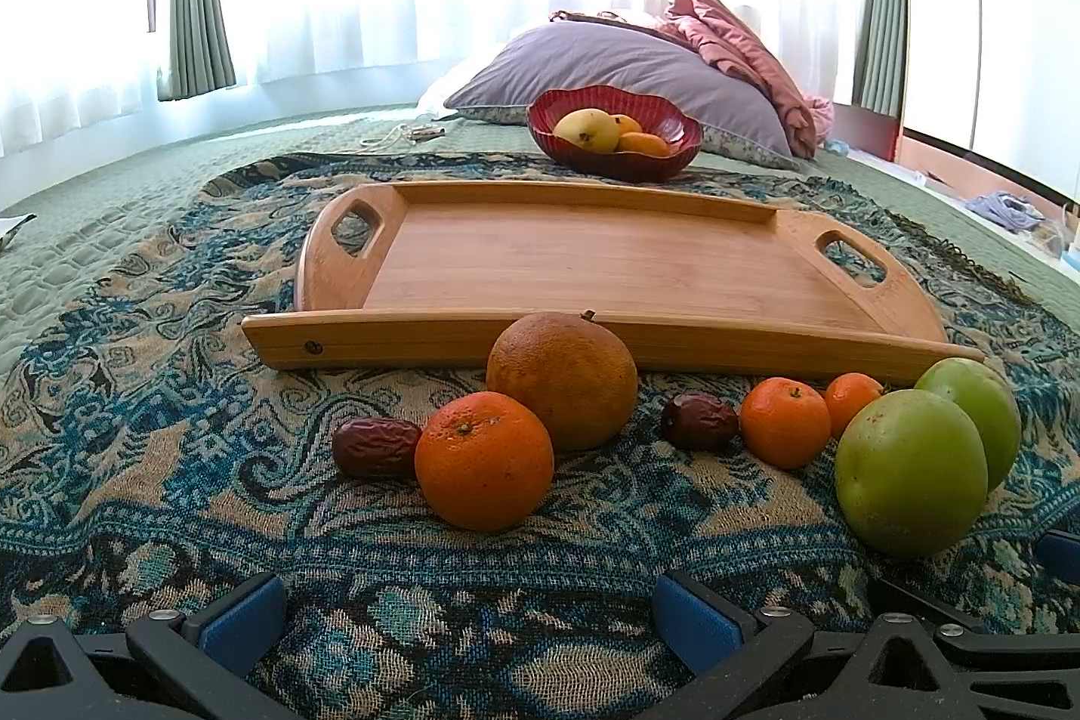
Operator: In a left-right mirrored copy of this photo, which side shows the wrinkled brown date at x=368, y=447, left or right?
A. left
B. right
Robot: B. right
Operator: To get the wrinkled brown date centred in the shot as soon as possible, should the camera turn right or left?
A. right
B. left
Robot: B. left
